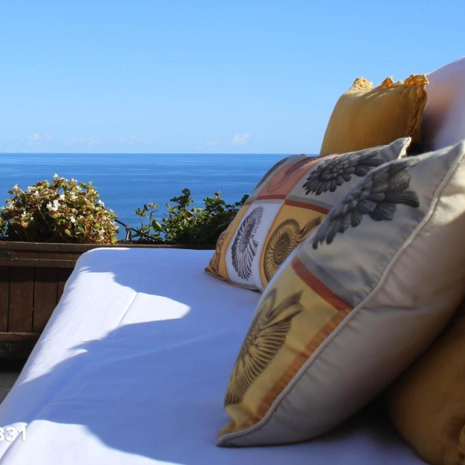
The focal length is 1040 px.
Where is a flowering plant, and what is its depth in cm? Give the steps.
Location: (57, 213)
Endpoints: (0, 212), (116, 216)
Size in the image = √((116 - 0)² + (216 - 212)²) = 116 px
Actual size ≈ 36.8 cm
Distance = focal length · actual size / size in the image = 1040 · 36.8 / 116 = 329.9 cm
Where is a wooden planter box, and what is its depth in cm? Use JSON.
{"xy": [26, 291], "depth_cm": 319.1}
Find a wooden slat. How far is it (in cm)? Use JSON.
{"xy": [71, 248], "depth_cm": 319.4}
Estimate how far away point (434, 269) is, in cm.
155.8
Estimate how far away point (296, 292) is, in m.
1.633
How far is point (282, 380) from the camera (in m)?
1.601
